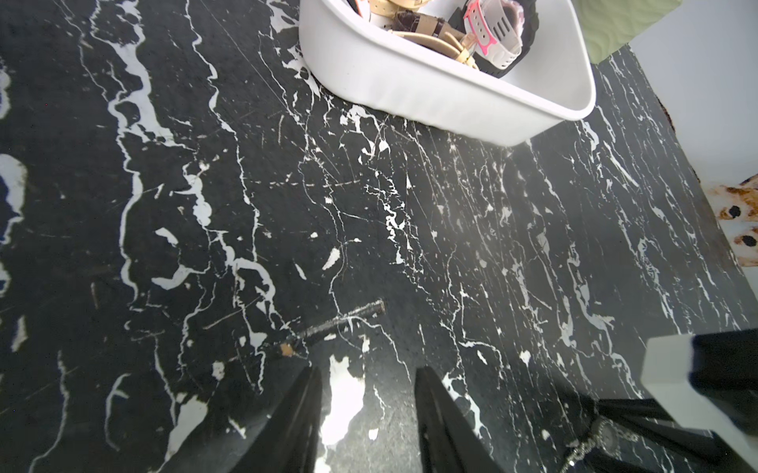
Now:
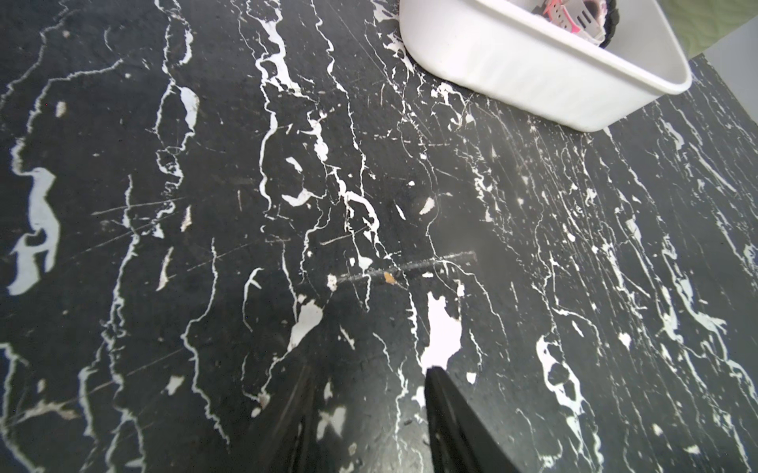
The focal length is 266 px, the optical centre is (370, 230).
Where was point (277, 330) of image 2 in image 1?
[151, 440]
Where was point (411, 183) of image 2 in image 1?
[314, 235]
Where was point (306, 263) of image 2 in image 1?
[186, 355]
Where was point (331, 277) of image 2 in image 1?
[216, 364]
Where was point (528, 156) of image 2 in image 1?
[445, 181]
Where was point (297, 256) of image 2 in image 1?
[173, 350]
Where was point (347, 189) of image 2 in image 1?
[236, 256]
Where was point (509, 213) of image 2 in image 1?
[421, 249]
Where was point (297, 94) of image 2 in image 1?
[169, 142]
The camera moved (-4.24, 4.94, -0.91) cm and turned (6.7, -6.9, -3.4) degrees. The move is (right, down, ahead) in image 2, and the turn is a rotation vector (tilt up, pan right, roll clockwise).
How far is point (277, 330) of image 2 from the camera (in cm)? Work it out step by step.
Match in image 1: (151, 440)
Lens distortion: small, but non-square pixels can throw off triangulation
Estimated depth ≈ 12.3 cm
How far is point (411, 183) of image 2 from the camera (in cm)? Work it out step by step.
Match in image 1: (314, 235)
Lens distortion: small
With the camera's turn undone = (314, 235) rotated by (-6.7, 6.9, 3.4) degrees = (345, 264)
Parallax in y = 264 - 183 = 81 px
Pixels from centre = 264 - 230 = 34 px
Depth = (focal length × move down - pixels from centre × move ahead) / parallax = (266 × 4.94 - 34 × (-0.91)) / 81 = (1314.04 - (-30.94)) / 81 = 1344.98 / 81 = 16.6 cm
